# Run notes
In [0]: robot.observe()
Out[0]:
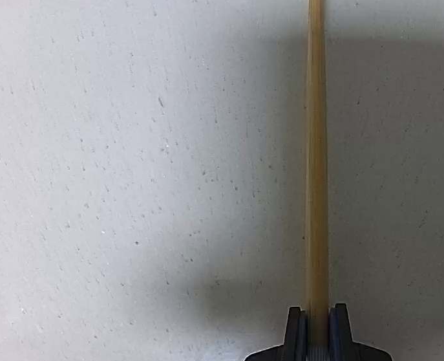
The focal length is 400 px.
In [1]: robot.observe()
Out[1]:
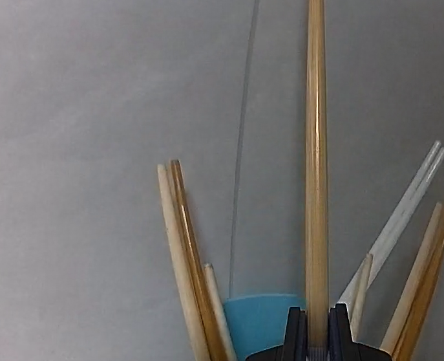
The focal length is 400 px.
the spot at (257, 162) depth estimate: 213 mm
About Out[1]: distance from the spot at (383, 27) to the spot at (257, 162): 98 mm
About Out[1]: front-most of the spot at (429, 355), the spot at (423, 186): the spot at (423, 186)
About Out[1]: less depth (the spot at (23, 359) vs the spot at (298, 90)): the spot at (298, 90)
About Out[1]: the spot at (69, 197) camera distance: 220 mm
